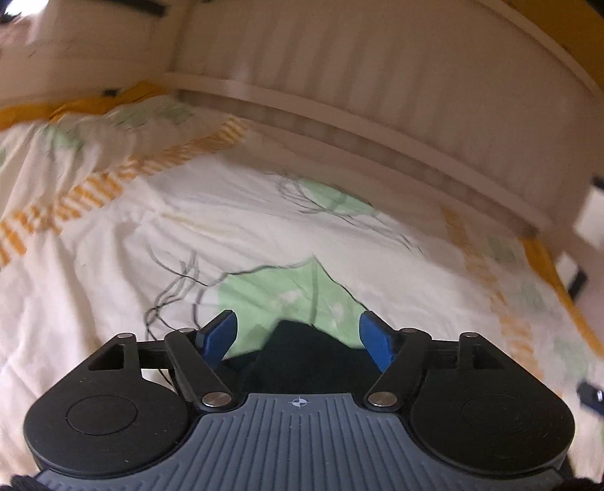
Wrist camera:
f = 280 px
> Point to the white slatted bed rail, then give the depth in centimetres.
358,76, 87 cm
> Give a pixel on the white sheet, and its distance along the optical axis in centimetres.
226,226, 45 cm
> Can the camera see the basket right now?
No
